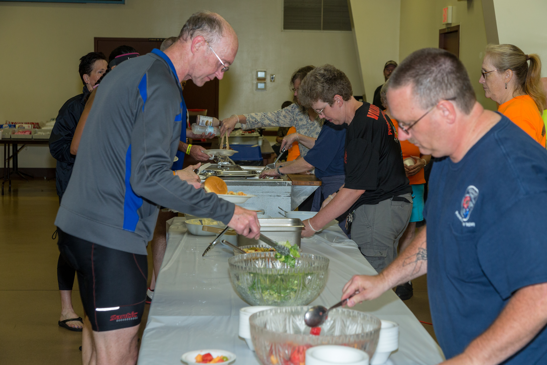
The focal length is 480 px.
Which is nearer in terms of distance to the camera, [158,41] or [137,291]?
[137,291]

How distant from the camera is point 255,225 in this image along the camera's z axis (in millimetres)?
1412

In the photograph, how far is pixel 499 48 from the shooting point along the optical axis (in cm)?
239

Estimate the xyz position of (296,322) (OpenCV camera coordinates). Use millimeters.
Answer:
(50, 300, 1022)

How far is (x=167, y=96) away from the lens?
1.27 meters

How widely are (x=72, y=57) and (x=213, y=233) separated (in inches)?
301

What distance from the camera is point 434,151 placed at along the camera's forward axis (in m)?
0.94

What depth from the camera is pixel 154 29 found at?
8.68 meters

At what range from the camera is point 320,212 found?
212cm

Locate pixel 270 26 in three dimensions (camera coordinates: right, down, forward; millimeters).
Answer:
(-64, -2897, 8859)

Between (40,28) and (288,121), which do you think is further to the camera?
(40,28)

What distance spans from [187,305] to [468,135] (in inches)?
34.7

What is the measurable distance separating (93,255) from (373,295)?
2.46ft

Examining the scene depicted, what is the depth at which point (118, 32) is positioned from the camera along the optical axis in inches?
340

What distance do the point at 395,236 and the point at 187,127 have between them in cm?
140

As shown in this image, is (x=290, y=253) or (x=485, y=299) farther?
(x=290, y=253)

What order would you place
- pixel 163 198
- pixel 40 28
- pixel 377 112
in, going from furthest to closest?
pixel 40 28 → pixel 377 112 → pixel 163 198

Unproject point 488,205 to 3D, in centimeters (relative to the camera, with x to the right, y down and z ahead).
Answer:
(37, 4, 81)

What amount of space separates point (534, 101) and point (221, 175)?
1793mm

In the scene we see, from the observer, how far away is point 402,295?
3318 millimetres

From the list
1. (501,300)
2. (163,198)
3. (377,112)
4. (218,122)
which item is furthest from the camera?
(218,122)

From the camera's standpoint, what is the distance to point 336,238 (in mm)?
2162

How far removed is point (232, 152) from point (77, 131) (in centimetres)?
158
